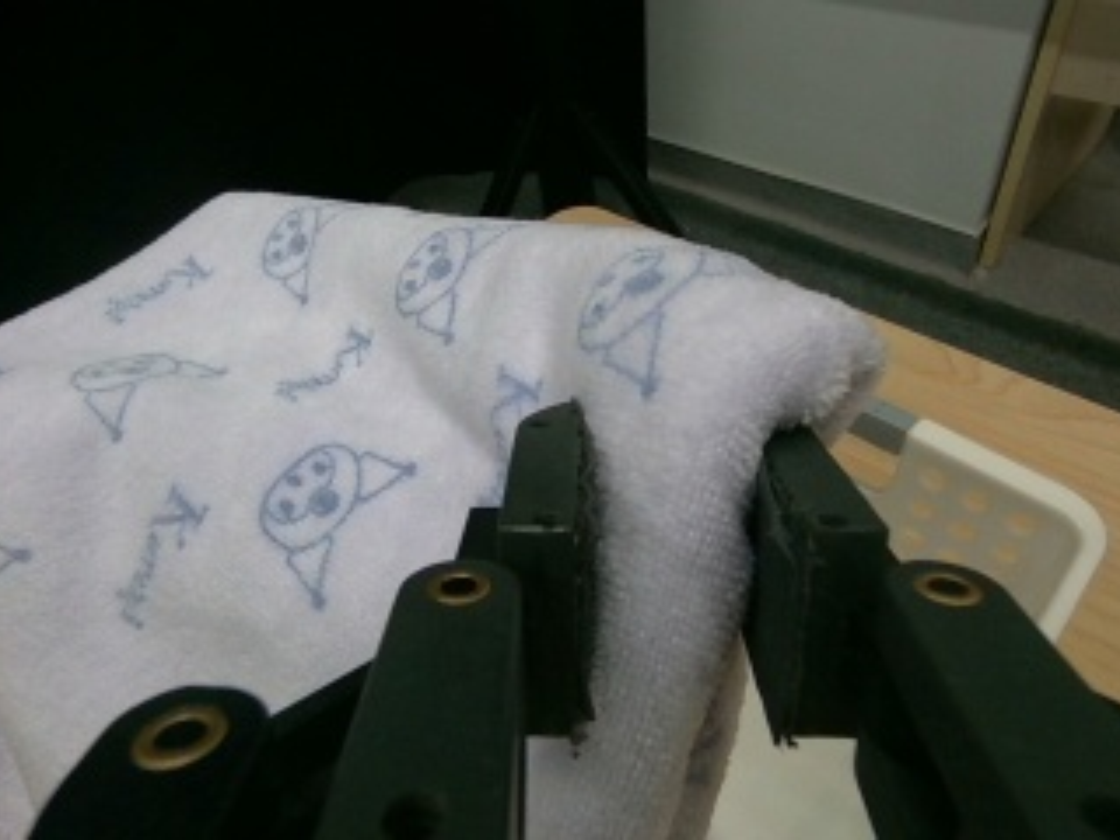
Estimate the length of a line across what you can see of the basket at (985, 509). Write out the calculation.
Actual span: about 6.9 cm
Edges: (893, 475), (1091, 579)
Span in the image = sqrt((1091 - 893)^2 + (579 - 475)^2) = 224 px
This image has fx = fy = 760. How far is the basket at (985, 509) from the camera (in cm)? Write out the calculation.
Distance = focal length * actual span / span in the image = 760 * 6.9 / 224 = 23.4 cm
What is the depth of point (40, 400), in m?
0.149
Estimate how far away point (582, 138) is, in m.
1.274
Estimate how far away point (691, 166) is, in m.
1.591
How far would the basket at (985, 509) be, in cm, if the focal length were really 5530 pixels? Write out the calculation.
Distance = focal length * actual span / span in the image = 5530 * 6.9 / 224 = 170.3 cm
